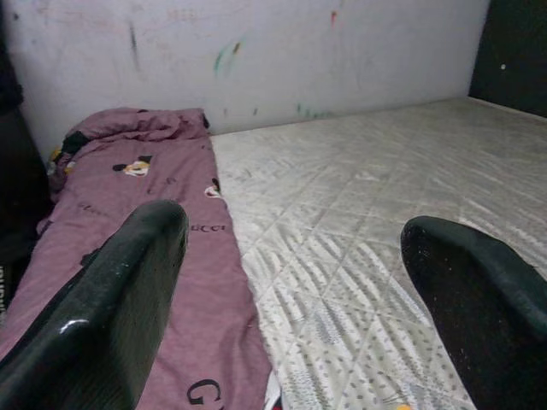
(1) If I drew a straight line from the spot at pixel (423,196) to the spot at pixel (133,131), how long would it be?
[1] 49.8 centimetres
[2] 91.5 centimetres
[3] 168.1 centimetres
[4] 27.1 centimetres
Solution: 2
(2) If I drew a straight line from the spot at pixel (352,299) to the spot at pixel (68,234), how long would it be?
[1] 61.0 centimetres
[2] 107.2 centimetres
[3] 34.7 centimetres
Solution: 1
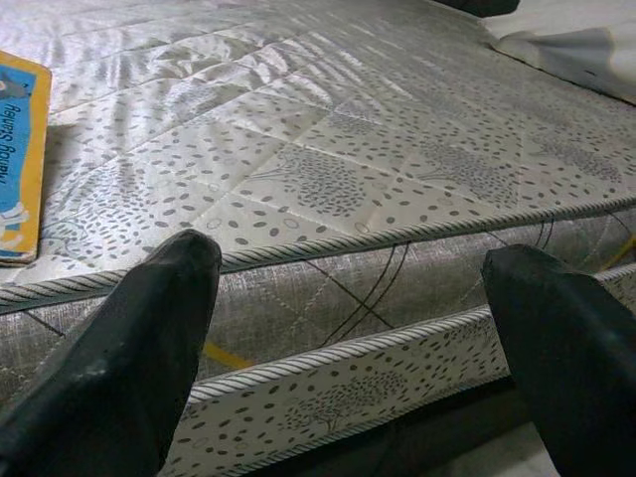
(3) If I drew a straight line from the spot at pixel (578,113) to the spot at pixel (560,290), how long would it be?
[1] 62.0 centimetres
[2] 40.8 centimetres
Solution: 1
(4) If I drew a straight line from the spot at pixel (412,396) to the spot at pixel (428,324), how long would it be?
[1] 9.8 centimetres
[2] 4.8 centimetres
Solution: 1
